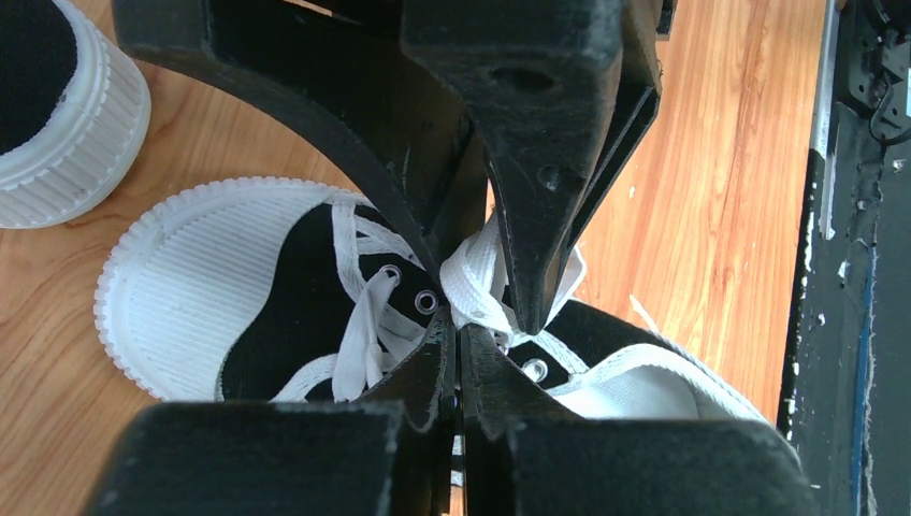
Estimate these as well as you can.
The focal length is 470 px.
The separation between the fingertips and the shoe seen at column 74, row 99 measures 12.7cm.
